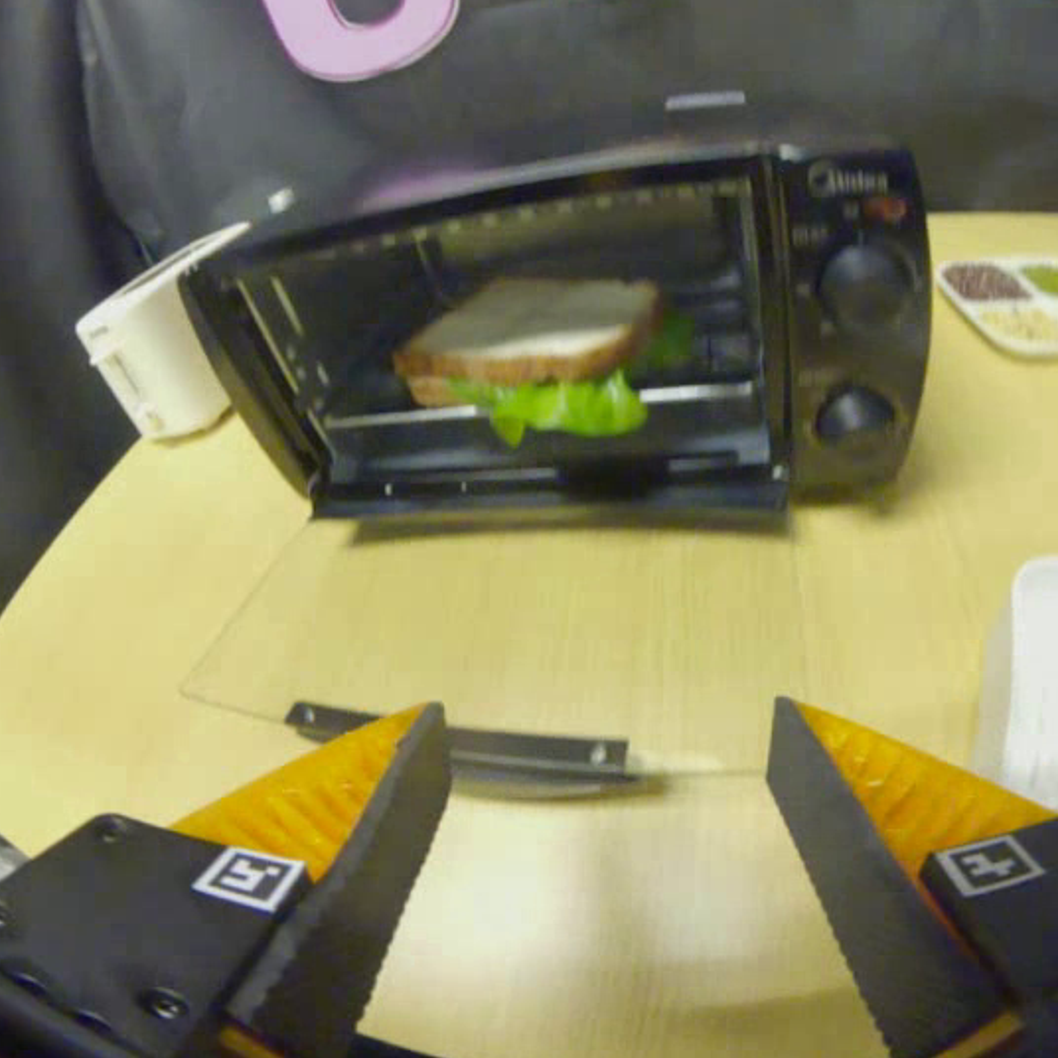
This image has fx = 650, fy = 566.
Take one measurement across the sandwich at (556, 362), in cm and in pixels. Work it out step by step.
Real size ≈ 14.5 cm
Edge pixels: (391, 362), (680, 362)
Size in pixels = 680 − 391 = 289 px
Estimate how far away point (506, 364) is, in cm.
28.7
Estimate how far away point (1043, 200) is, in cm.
58.2
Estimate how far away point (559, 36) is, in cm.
53.3
